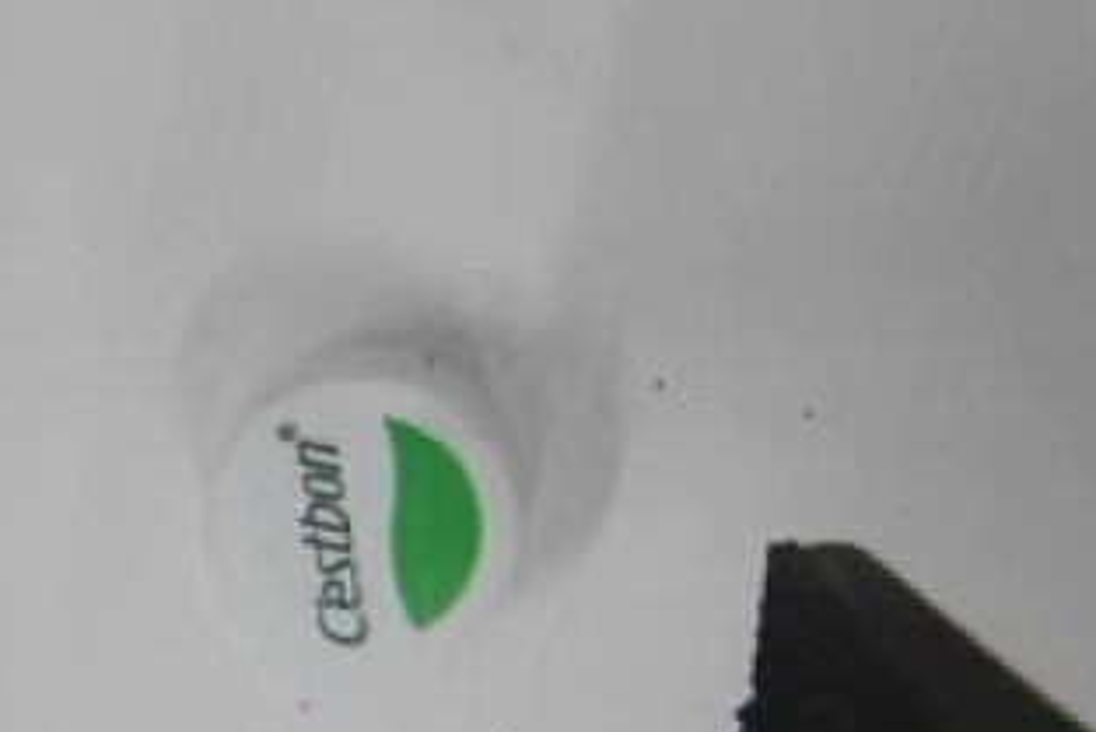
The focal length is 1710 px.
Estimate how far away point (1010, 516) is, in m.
0.162
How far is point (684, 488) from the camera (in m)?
0.165
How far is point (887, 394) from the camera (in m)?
0.160
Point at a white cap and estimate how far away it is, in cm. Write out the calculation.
Pixel: (362, 499)
Edge pixels: (215, 543), (513, 478)
Size in pixels = √((513 − 215)² + (543 − 478)²) = 305 px
Actual size ≈ 3.0 cm
Depth = focal length × actual size / size in pixels = 1710 × 3.0 / 305 = 16.8 cm
